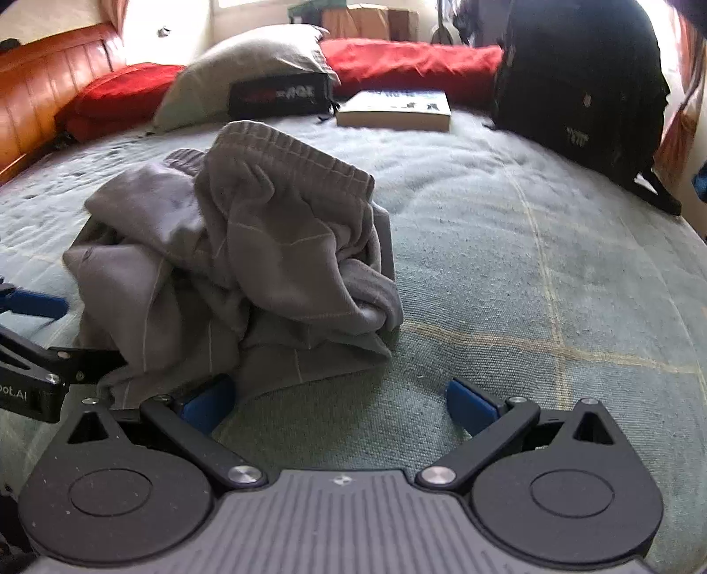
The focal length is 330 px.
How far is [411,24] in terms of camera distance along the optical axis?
4.224 ft

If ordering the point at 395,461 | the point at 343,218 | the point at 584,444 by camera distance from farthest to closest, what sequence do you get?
the point at 343,218, the point at 395,461, the point at 584,444

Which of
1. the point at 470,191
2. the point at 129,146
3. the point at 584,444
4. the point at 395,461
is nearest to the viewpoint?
the point at 584,444

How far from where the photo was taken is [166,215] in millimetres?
132

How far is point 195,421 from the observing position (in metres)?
0.095

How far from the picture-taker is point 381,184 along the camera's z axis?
0.279 m

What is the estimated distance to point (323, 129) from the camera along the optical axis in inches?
17.90

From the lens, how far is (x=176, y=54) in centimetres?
153.8

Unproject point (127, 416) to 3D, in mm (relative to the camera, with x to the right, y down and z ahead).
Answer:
(-61, 32, 75)

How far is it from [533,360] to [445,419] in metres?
0.061

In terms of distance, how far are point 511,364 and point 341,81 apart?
0.745 meters

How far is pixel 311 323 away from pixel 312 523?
0.299 feet

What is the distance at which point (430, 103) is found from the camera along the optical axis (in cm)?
49.9

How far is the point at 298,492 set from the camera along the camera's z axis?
0.052m

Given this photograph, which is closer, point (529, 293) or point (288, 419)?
point (288, 419)

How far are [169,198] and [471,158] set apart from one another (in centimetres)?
33.7

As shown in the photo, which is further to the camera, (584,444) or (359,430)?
(359,430)

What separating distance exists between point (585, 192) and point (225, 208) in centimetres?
41.7

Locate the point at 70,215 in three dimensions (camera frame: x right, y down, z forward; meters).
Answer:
(-0.352, -0.115, 0.305)

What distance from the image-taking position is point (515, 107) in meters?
0.472

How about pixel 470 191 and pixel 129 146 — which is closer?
pixel 470 191

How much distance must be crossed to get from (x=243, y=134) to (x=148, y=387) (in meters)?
0.113

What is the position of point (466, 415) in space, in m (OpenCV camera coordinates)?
(0.046, 0.041, 0.111)
